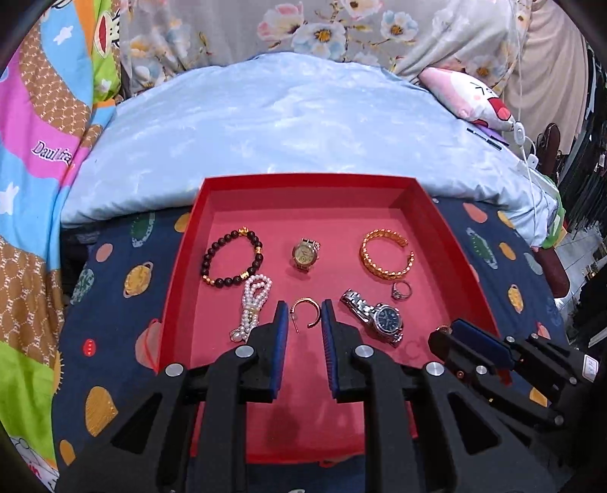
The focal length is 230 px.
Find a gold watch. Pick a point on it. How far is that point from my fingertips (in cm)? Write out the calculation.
Where the fingertips would meet: pixel (303, 307), depth ≈ 13.1 cm
Gold watch: pixel (305, 254), depth ≈ 20.1 cm
Ahead = object depth − fingertip depth = 20.1 − 13.1 = 7.0 cm
Right of the fingertips ≈ 0.2 cm
Down from the fingertips ≈ -2.8 cm
Total distance = √(ahead² + right² + down²) = √(7.0² + 0.2² + (-2.8)²) = 7.5 cm
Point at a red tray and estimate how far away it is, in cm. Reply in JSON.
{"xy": [303, 178], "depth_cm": 23.5}
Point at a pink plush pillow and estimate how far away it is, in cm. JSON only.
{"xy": [467, 99], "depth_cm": 56.0}
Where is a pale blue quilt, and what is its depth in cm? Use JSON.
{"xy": [284, 125], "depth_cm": 33.7}
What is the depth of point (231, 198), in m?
0.24
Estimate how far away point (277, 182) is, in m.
0.23
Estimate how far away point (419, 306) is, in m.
0.19
